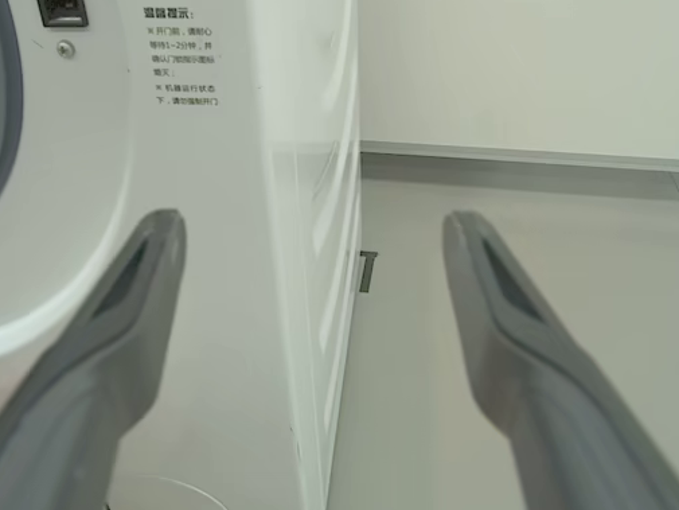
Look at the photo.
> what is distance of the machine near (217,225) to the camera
316 mm
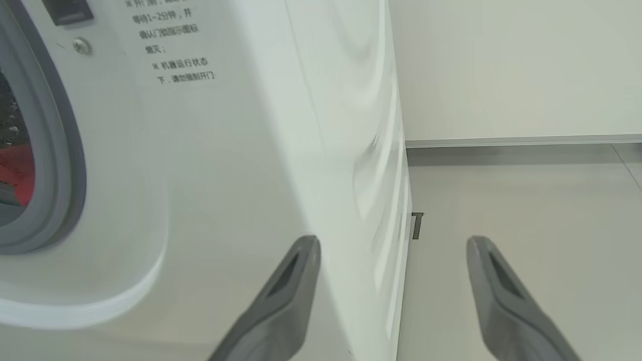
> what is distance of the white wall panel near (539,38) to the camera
615 mm
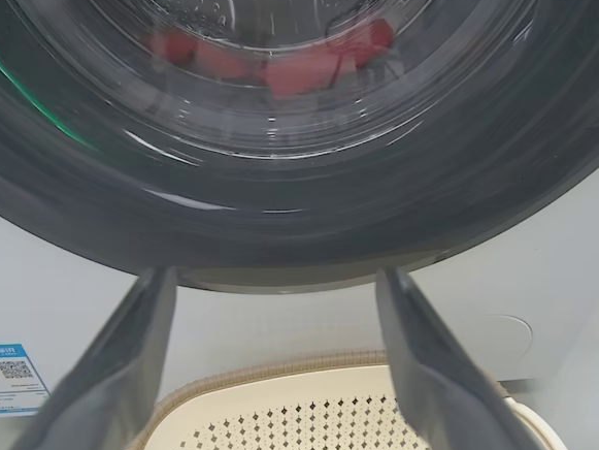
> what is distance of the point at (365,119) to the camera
316 mm
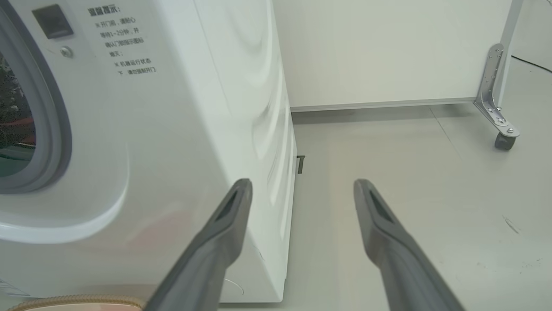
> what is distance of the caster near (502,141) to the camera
624 mm
